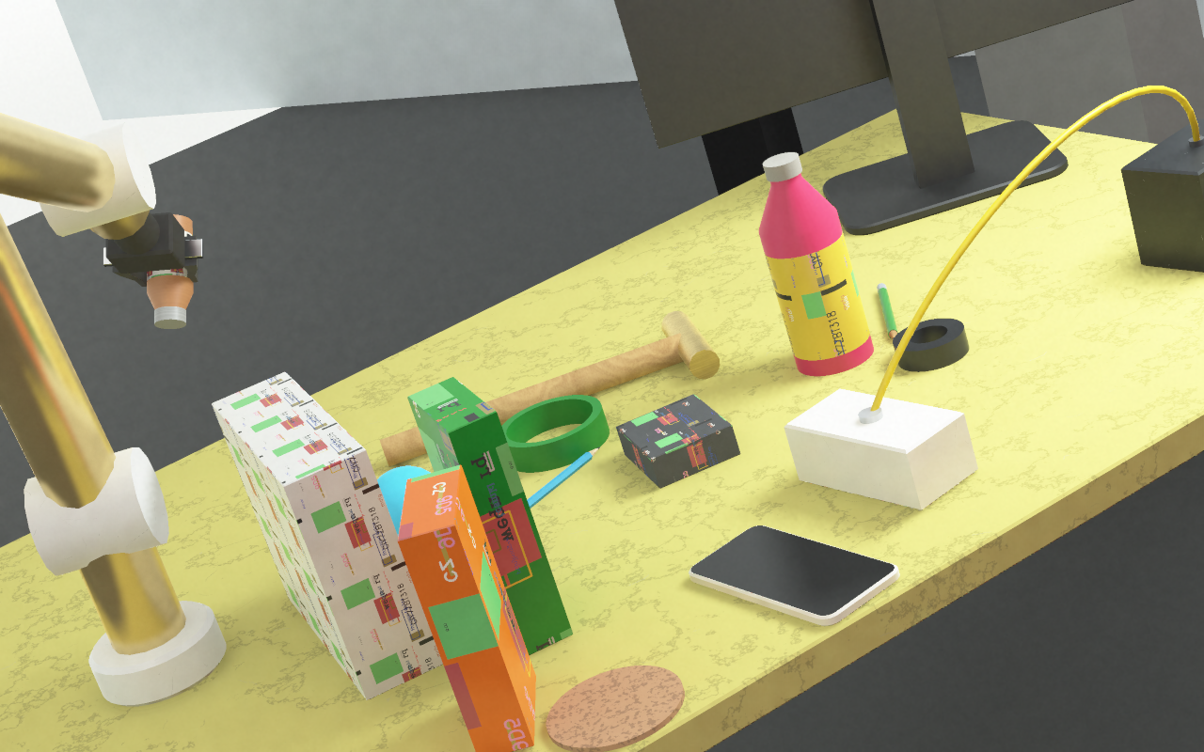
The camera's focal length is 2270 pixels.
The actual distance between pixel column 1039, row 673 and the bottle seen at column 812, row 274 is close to 0.97 metres.
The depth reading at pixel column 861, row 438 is 1.64 metres.
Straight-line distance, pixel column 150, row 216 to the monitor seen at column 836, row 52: 0.66 metres.
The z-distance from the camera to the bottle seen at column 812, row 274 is 1.84 metres.
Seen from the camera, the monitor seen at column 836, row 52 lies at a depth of 2.15 metres.
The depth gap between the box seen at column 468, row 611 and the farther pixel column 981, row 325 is 0.44 metres.
